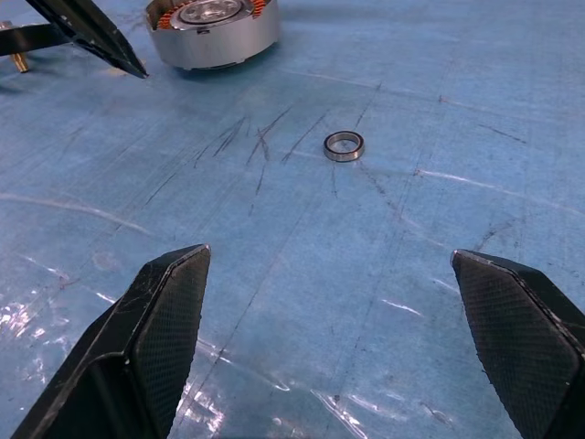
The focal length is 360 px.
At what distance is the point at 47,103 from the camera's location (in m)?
0.25

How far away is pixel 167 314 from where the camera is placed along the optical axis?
0.238ft

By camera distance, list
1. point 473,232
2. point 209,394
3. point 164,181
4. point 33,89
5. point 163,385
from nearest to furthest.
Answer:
point 163,385
point 209,394
point 473,232
point 164,181
point 33,89

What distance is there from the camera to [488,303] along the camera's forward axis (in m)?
0.09

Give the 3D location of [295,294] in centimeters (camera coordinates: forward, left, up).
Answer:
(13.3, -0.2, -2.7)

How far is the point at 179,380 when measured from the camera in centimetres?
7.8

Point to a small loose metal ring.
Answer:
[343, 144]

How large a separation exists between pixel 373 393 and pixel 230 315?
0.177ft

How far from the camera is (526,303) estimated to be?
7.1cm

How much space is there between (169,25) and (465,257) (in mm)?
250

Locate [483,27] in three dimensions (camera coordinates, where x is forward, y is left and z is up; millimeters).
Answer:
(248, -135, 135)

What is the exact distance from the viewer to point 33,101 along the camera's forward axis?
0.825 feet

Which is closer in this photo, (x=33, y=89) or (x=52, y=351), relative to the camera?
(x=52, y=351)

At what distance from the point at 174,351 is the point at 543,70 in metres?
0.24

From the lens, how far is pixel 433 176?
16.3cm

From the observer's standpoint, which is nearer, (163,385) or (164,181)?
(163,385)

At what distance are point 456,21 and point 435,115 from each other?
0.12m

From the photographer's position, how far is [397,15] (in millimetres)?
278
